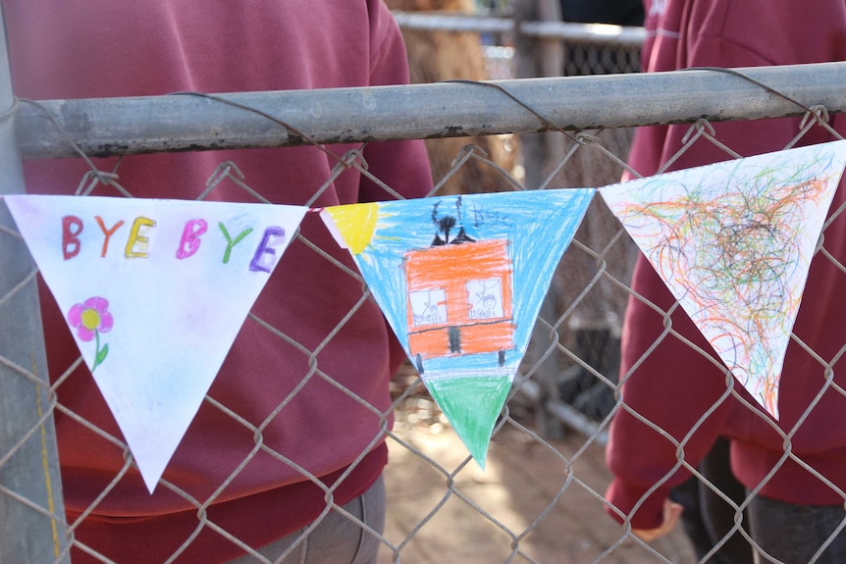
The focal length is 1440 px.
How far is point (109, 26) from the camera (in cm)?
91.9
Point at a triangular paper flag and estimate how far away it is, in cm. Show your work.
Location: (463, 286)
Edge pixels: (457, 196), (483, 467)
Size in pixels = √((483 - 457)² + (467 - 196)²) = 272 px
Actual size ≈ 16.5 cm
Distance = focal length · actual size / size in pixels = 1440 · 16.5 / 272 = 87.4 cm
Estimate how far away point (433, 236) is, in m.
0.864
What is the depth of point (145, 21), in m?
0.926
